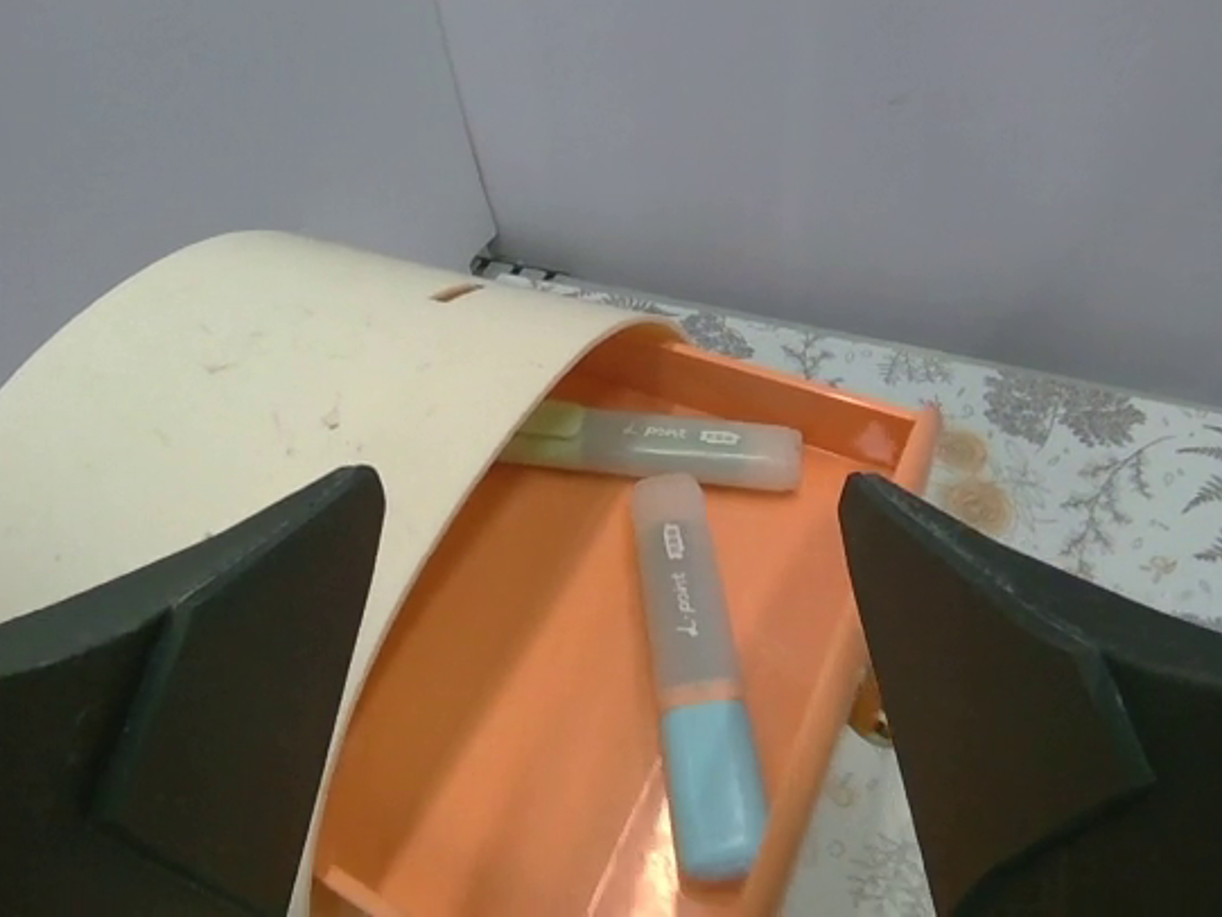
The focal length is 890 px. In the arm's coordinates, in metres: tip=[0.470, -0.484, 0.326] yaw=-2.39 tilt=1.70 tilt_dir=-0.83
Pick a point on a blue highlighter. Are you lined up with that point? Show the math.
Blue highlighter: at (708, 737)
Where the gripper would land if it went straight down: (662, 773)
Offset right in the image: about 0.013 m
Offset up in the image: about 0.006 m
Image right, in the arm's axes = (cos(yaw), sin(yaw)) = (cos(-2.39), sin(-2.39)) = (-0.731, -0.683)
Image up, in the arm's axes = (-sin(yaw), cos(yaw)) = (0.683, -0.731)
Move = offset right * image right + offset up * image up = 0.013 * (-0.731, -0.683) + 0.006 * (0.683, -0.731) = (-0.005, -0.013) m
Target = tip + move = (0.470, -0.484) + (-0.005, -0.013) = (0.465, -0.497) m
Distance to move = sqrt((-0.005)^2 + (-0.013)^2) = 0.014 m
Lined up (within 0.02 m)? 0.014 < 0.02, so yes
